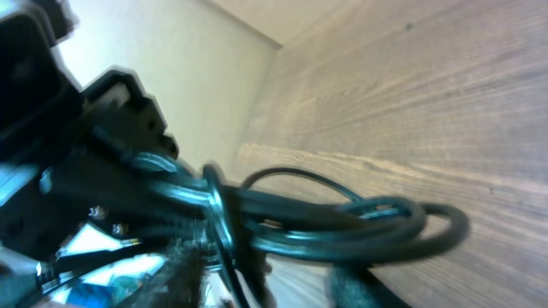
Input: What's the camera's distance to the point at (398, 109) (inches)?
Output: 14.5 inches
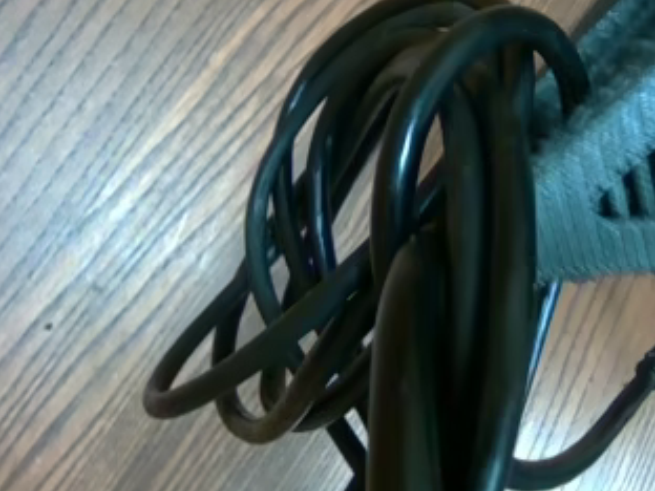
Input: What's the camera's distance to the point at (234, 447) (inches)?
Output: 11.7 inches
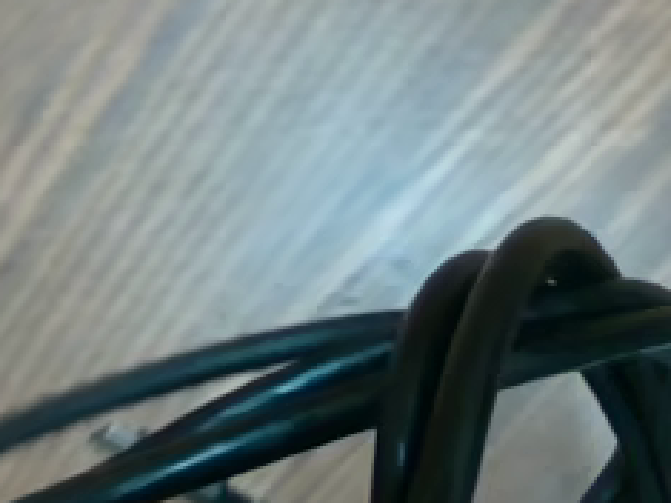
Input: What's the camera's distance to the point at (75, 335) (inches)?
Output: 13.1 inches
